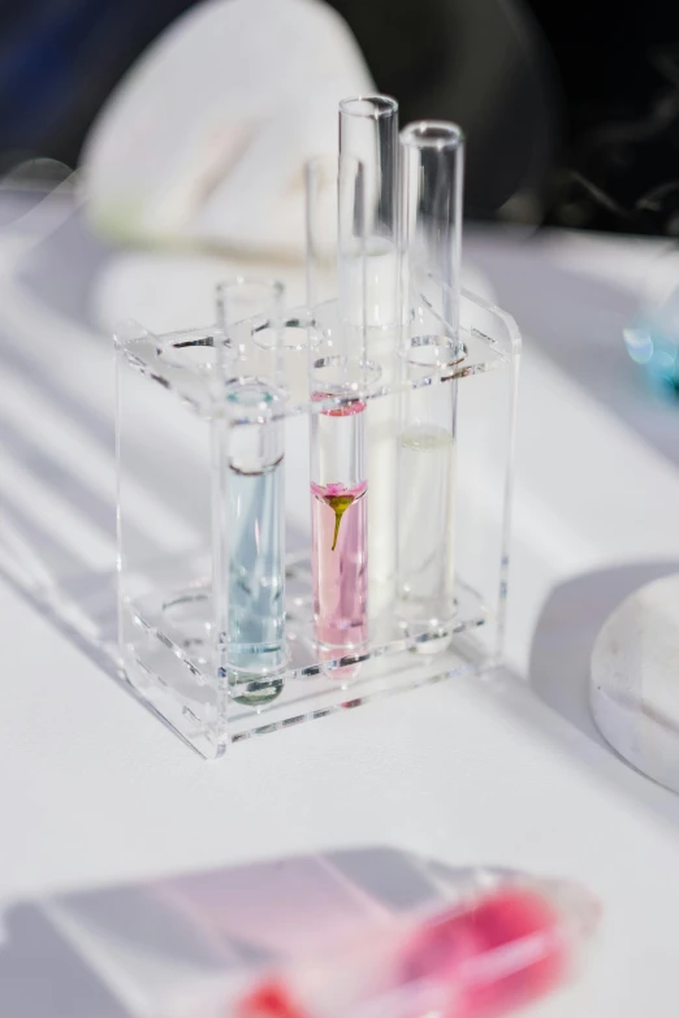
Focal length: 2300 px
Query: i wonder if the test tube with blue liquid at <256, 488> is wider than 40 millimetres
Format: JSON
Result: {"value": false}
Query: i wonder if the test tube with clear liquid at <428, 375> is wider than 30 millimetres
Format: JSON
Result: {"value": false}
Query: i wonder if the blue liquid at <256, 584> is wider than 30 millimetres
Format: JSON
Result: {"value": false}
